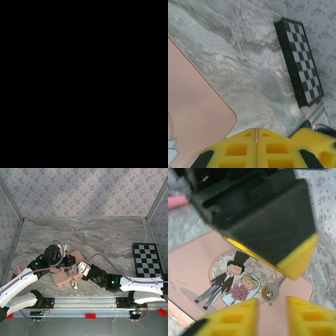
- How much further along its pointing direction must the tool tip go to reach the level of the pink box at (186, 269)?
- Approximately 109 mm.
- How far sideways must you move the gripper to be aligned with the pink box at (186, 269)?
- Just about 131 mm left.
